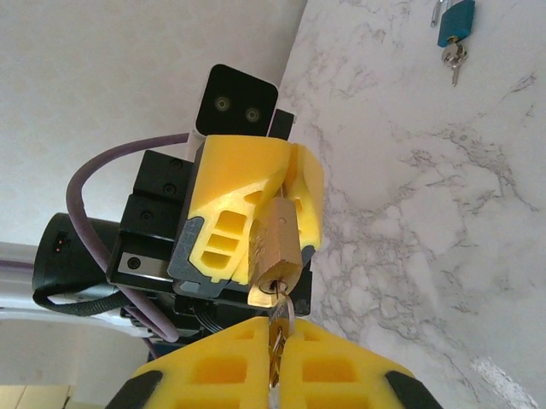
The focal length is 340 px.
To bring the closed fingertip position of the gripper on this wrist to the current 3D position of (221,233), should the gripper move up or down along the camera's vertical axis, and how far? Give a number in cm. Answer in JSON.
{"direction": "up", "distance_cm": 2.7}

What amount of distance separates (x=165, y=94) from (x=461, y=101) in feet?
1.747

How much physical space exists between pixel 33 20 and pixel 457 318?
69.5 cm

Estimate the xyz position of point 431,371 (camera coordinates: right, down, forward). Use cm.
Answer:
(10.2, 10.6, 21.4)

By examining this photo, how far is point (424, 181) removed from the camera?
0.253m

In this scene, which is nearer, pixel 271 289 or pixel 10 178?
pixel 271 289

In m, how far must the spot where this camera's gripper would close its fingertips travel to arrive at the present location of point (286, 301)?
0.013

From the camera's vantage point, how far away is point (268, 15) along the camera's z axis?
62.7 cm

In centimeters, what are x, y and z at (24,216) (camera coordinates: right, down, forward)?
(-47.8, 1.7, 64.0)

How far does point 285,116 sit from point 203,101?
0.051 metres

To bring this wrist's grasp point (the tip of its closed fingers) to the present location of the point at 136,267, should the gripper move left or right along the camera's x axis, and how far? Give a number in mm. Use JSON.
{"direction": "left", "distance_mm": 65}

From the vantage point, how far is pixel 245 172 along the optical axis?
4.27 inches

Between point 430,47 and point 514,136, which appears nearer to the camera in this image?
point 514,136

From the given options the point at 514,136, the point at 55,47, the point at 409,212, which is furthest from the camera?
the point at 55,47

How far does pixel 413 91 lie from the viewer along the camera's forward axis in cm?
28.5

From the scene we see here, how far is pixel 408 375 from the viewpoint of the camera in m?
0.063

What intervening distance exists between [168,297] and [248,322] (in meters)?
0.121

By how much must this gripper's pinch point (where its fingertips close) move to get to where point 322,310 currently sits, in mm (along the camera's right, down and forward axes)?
(49, 69, 248)

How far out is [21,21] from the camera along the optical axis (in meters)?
0.526

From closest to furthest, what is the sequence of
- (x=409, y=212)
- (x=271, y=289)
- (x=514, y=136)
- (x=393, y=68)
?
(x=271, y=289) → (x=514, y=136) → (x=409, y=212) → (x=393, y=68)

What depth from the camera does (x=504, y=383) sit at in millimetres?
174

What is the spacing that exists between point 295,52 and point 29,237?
0.621 m

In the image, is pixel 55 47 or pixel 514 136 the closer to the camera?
pixel 514 136

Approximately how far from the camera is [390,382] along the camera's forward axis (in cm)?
6.0

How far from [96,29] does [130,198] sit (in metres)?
0.543

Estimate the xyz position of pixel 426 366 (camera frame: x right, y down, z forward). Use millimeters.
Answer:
(101, 105, 218)

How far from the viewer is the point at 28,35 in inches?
21.04
